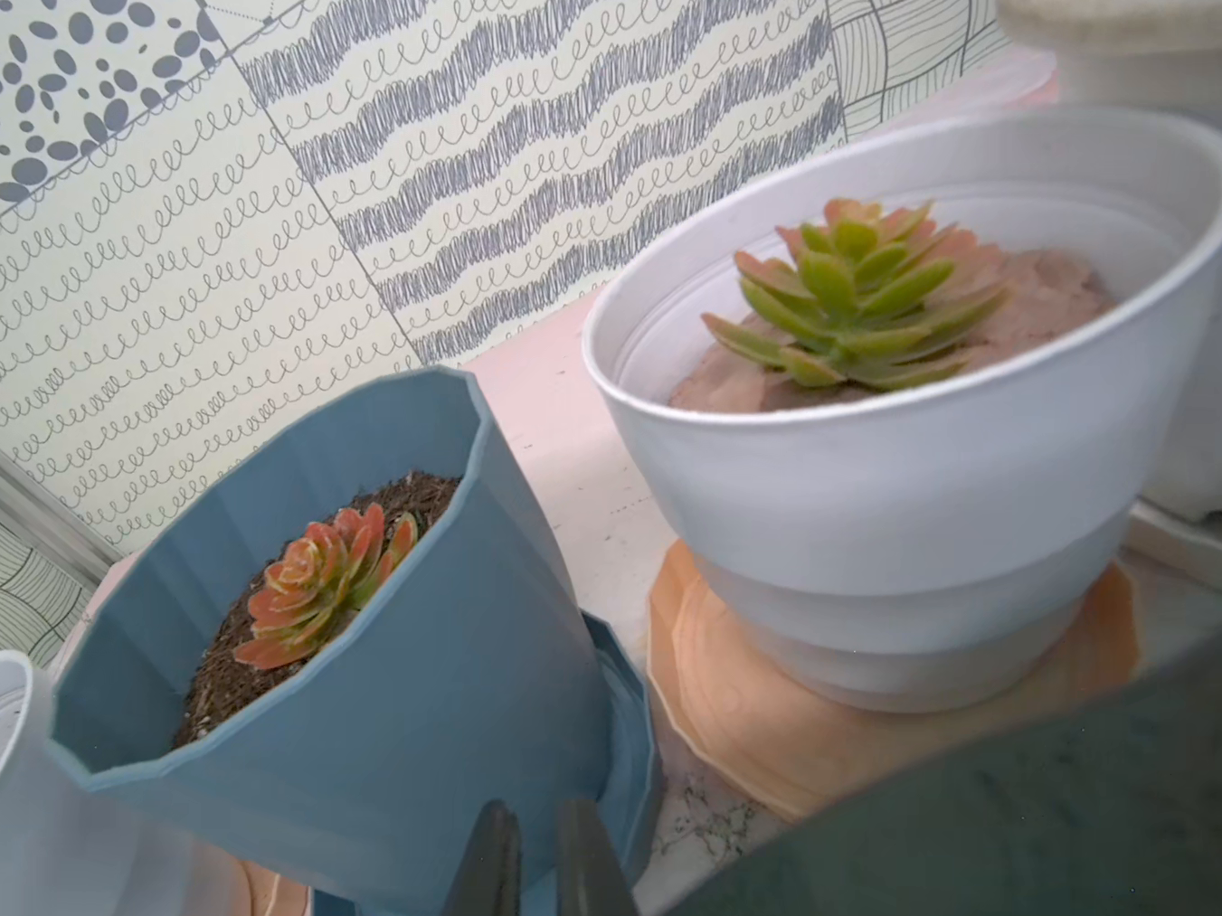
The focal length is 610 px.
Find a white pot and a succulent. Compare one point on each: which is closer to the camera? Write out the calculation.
White pot: at (902, 527), depth ≈ 11.7 cm
Succulent: at (328, 572), depth ≈ 17.3 cm
Depths: 11.7 < 17.3
Answer: white pot
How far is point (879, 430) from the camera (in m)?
0.103
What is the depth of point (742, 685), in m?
0.200
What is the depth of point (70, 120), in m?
0.443
